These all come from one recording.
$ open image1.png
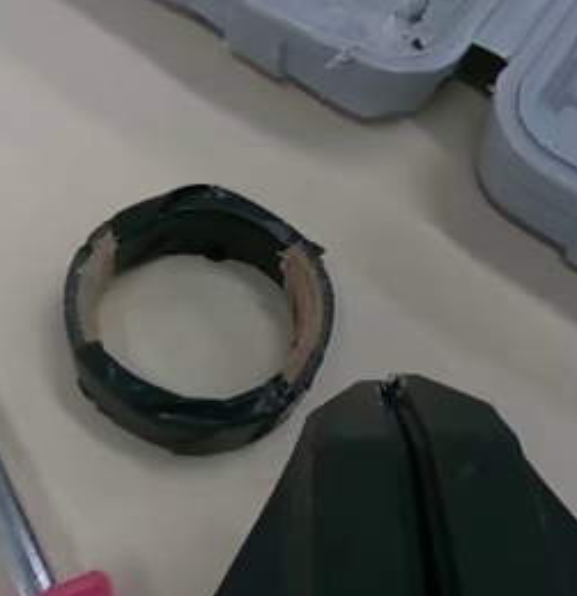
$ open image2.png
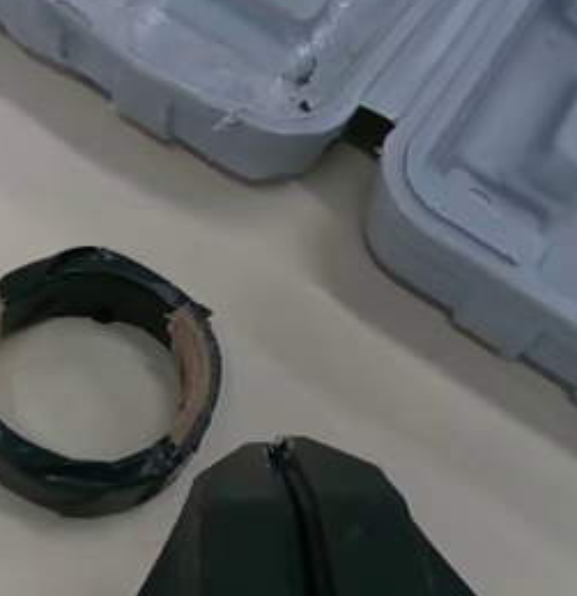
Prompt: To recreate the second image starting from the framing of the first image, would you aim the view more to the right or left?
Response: right

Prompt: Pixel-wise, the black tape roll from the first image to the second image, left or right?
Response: left

